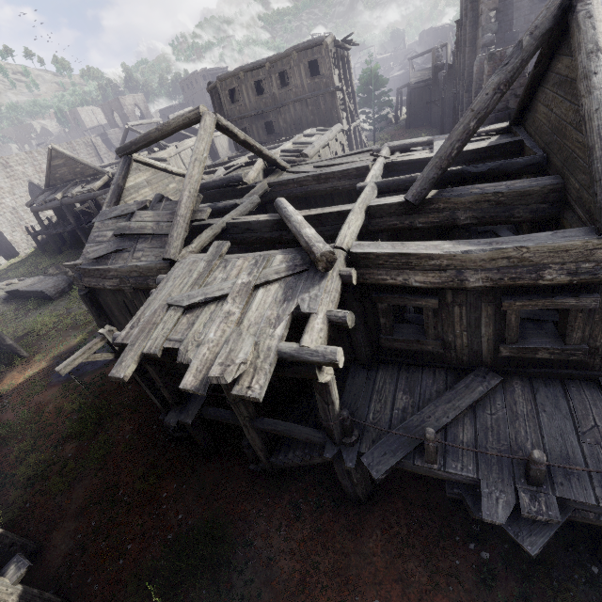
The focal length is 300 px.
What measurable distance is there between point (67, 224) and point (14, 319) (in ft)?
39.1

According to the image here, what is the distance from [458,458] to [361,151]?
12079 millimetres

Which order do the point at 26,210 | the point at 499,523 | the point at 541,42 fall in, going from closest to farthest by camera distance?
1. the point at 499,523
2. the point at 541,42
3. the point at 26,210

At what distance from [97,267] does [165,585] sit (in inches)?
345

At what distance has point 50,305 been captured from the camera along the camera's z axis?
70.2 ft

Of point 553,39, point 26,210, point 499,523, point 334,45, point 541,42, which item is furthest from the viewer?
point 26,210

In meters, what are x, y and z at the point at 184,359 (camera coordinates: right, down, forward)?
(-2.10, 1.07, 5.45)

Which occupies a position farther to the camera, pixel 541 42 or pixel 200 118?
pixel 200 118

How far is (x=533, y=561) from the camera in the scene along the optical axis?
233 inches

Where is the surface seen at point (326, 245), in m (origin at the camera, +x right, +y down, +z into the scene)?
(0.50, -1.05, 5.76)

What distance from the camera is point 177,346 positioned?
230 inches

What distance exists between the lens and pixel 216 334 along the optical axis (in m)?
5.58

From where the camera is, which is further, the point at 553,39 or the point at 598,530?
the point at 553,39

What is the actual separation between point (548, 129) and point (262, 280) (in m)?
7.88

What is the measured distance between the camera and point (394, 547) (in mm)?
6672

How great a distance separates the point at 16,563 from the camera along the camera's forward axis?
21.5 ft

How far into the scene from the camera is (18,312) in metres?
21.7

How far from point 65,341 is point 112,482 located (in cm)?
1064

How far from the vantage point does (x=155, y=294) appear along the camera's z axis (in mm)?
7359

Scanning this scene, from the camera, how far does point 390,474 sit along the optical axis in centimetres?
789

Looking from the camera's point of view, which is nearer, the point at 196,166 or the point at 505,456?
the point at 505,456

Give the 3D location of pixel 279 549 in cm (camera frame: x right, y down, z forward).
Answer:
(-50, 593, 718)

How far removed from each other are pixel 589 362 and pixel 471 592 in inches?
196
